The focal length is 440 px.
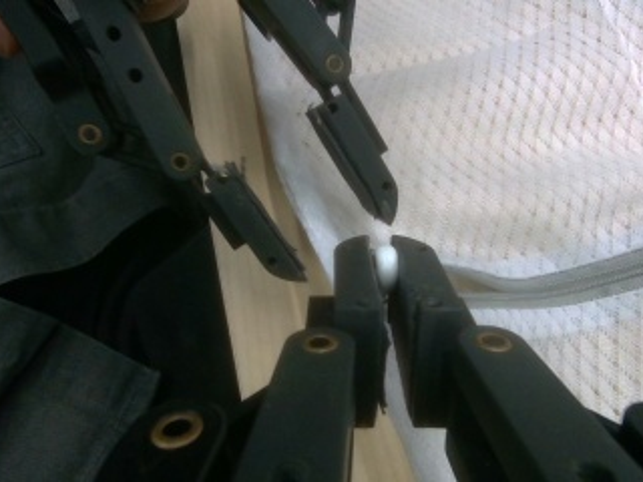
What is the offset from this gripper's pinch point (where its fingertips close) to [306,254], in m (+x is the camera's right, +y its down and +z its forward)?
(-0.019, -0.002, 0.054)

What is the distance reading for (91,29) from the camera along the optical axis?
0.367 ft

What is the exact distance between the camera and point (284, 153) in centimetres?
17.7

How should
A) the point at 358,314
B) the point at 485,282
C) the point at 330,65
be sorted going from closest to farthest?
the point at 358,314, the point at 330,65, the point at 485,282

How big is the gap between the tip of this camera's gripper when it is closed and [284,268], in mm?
42

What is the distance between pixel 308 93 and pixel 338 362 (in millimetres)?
148

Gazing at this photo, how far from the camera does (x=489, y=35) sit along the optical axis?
18.6cm

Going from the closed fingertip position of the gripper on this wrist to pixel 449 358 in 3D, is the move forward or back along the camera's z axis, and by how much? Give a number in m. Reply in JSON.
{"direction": "back", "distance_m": 0.043}

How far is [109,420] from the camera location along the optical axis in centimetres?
19.1

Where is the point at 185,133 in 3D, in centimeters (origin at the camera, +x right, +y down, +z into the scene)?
(-3.8, -3.0, 12.5)

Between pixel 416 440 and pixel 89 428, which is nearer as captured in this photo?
pixel 416 440

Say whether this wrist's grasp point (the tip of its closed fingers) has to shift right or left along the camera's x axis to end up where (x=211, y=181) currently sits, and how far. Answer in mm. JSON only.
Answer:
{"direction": "left", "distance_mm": 46}

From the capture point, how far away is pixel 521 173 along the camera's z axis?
0.16 meters

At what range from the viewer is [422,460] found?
131 millimetres

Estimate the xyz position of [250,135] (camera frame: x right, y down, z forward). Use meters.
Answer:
(-0.030, -0.045, 0.186)

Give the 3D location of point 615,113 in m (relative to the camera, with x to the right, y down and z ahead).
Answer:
(0.117, -0.051, 0.168)

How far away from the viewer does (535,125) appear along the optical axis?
6.70 inches

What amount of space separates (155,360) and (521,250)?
0.16 m

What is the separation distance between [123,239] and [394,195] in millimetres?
144

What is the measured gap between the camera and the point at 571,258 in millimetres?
151

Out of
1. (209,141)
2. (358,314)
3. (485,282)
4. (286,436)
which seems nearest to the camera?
(286,436)

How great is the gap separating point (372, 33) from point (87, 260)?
0.17m

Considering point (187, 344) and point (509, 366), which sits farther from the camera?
point (187, 344)

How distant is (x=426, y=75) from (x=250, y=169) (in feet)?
0.28

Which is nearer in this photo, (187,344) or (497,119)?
(497,119)

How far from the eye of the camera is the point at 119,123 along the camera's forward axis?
131 millimetres
